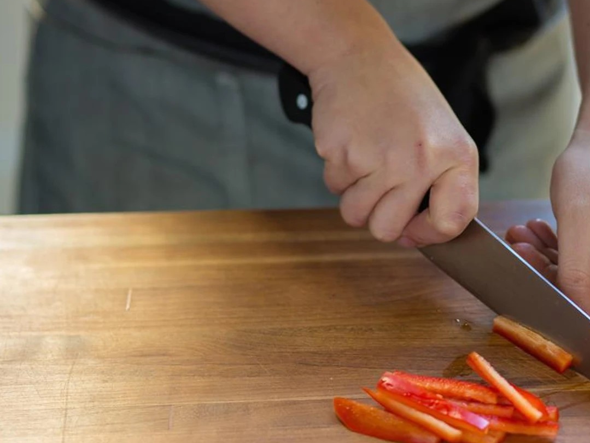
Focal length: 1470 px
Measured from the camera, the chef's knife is 88.0 cm away.
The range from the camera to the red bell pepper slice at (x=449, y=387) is 83.8 cm.
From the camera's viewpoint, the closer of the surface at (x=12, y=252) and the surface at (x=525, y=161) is the surface at (x=12, y=252).
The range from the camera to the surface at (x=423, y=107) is 90.5 cm.
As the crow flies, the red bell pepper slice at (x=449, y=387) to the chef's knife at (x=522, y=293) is 8.1 cm.
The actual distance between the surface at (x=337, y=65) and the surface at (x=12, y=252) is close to 24.8 cm.
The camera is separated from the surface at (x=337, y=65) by 92.3 cm.
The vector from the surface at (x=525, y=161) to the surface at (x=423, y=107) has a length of 28.0 cm.
